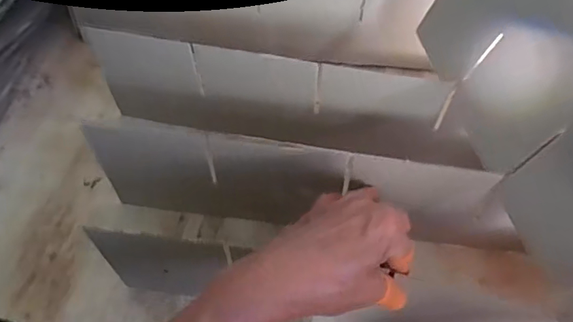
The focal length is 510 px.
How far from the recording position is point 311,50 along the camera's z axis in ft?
1.97

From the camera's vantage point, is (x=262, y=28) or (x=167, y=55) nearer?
(x=167, y=55)

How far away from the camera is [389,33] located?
57.1 centimetres

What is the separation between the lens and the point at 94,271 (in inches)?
18.47

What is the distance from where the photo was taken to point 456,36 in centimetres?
43.6

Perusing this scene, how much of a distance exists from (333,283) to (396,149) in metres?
0.27

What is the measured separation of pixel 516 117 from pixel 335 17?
0.850 ft

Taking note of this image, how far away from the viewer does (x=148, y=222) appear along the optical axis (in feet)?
1.65

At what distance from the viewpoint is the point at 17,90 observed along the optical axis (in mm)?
584

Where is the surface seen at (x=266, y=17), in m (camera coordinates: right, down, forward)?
(-0.023, -0.163, 0.582)

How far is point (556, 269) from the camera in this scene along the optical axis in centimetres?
34.0

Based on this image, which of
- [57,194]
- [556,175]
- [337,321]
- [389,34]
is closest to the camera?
[556,175]

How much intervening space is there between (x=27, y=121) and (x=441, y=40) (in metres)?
0.44

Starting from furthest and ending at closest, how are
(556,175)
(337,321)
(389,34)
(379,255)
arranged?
(389,34) → (337,321) → (556,175) → (379,255)

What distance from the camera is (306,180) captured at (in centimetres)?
44.0

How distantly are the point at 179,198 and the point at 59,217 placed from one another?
125 mm

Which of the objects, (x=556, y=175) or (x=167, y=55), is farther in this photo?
(x=167, y=55)

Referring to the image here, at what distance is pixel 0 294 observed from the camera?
460 mm

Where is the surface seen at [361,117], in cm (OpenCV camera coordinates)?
(7.3, -4.2, 49.7)

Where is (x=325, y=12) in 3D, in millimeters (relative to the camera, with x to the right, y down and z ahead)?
(43, -166, 570)

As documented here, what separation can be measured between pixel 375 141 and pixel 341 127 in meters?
0.04

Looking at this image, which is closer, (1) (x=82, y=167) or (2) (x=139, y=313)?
(2) (x=139, y=313)

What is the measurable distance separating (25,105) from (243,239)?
0.970 ft
